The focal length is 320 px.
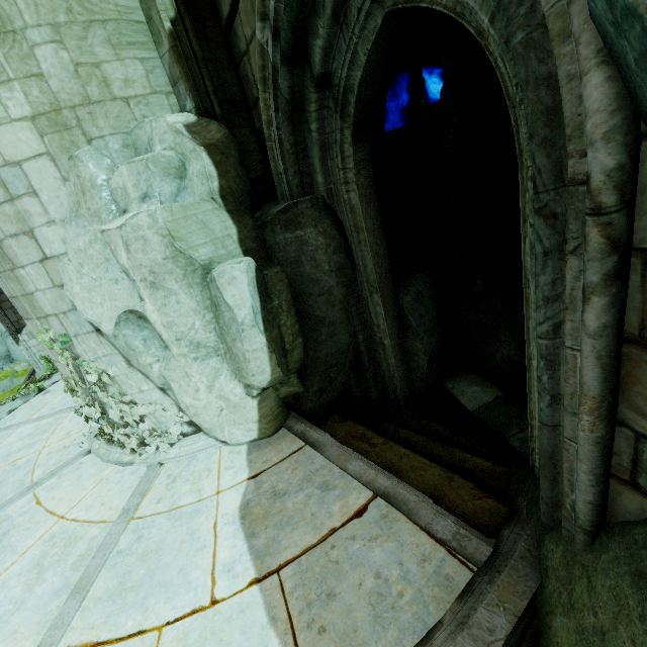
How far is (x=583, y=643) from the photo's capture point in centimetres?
203

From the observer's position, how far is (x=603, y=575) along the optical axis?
80.6 inches

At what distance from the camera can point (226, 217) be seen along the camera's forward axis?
422 cm

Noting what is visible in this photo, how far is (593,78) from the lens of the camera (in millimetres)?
1234

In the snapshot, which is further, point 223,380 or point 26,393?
point 26,393

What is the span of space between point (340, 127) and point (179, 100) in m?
2.27

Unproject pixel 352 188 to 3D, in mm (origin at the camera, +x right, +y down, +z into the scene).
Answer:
(395, -1851, 4438)

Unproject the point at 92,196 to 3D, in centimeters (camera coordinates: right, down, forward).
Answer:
(-291, -160, 407)

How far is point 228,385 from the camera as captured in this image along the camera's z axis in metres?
4.83

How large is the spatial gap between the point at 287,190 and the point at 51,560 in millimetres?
6015

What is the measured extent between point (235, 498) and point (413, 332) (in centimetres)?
360

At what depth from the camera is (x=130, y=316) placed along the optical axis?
446cm

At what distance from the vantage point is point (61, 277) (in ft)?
15.0

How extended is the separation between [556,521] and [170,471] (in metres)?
5.20

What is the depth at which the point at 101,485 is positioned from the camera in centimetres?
544

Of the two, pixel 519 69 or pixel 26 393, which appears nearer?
pixel 519 69

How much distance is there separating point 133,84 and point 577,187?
5.02 metres

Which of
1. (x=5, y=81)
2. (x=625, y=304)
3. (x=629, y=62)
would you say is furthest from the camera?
(x=5, y=81)

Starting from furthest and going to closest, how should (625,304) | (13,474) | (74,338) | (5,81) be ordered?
1. (13,474)
2. (74,338)
3. (5,81)
4. (625,304)

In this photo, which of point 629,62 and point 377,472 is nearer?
point 629,62

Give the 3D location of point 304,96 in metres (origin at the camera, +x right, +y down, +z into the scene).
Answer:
(-0.23, -2.75, 3.91)

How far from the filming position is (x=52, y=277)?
4.59 meters

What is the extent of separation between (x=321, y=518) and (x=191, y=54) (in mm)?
5919
